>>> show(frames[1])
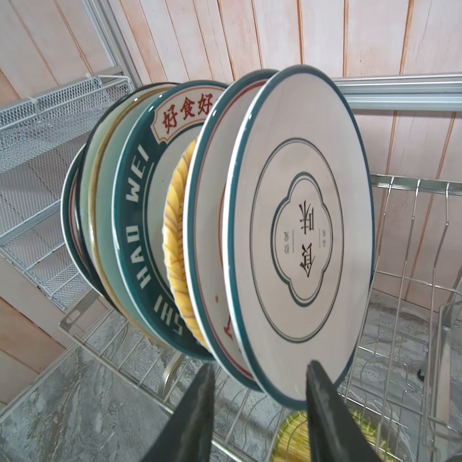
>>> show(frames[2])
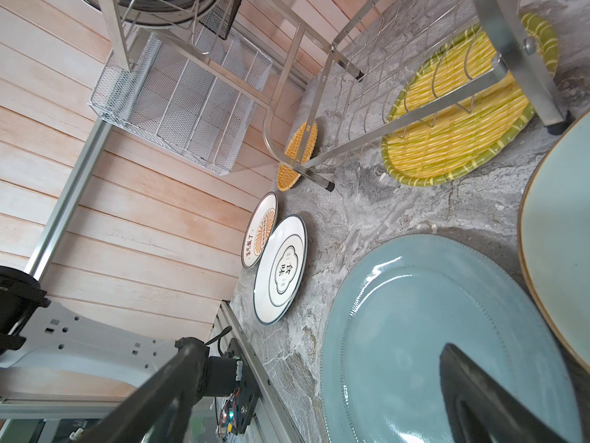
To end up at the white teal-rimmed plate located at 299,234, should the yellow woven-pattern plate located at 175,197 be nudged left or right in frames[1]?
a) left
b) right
b)
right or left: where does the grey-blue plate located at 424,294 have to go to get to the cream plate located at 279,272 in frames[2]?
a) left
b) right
a)
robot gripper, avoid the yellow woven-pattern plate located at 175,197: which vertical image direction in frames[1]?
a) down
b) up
a)
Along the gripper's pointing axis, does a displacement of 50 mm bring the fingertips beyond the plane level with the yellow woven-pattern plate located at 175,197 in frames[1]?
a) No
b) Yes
a)
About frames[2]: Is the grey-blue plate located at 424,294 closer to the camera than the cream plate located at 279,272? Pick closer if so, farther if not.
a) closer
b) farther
a)
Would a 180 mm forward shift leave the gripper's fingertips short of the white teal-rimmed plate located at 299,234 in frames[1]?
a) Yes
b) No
b)
